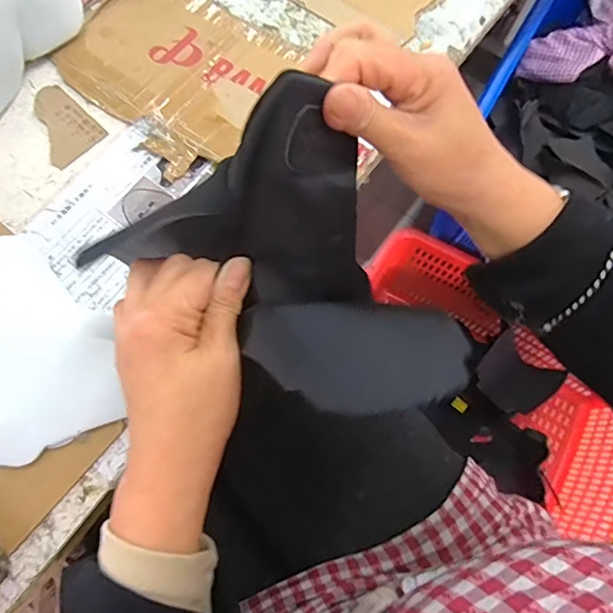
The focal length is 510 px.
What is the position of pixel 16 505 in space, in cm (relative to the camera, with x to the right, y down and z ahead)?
(-21.4, 14.6, 36.9)

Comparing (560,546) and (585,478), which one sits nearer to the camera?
(560,546)

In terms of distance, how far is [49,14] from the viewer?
45.0 centimetres

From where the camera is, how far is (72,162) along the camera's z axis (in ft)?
1.511

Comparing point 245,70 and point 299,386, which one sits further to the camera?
point 245,70

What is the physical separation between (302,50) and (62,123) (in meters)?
0.259

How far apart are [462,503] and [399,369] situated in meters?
0.265

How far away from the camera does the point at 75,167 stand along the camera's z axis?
0.460 meters

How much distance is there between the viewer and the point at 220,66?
0.500m

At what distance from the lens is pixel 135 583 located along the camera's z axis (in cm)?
24.0

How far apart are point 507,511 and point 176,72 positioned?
0.519m

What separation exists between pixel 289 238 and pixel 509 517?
0.358 m

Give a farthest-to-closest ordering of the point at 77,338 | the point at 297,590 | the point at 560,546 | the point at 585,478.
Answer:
1. the point at 585,478
2. the point at 297,590
3. the point at 77,338
4. the point at 560,546

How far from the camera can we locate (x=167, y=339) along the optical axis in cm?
25.2

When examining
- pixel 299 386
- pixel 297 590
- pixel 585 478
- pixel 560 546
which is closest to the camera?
pixel 299 386

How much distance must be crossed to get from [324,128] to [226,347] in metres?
0.126

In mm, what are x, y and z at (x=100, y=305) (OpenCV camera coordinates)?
(-177, -1, 421)

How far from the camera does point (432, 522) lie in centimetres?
45.4

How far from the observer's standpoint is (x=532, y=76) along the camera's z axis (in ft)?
3.673

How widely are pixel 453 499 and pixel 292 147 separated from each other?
355 millimetres

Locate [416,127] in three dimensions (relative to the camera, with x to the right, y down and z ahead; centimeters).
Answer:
(5.7, -9.5, 27.0)

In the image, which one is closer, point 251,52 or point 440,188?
point 440,188

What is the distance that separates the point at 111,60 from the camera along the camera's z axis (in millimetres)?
486
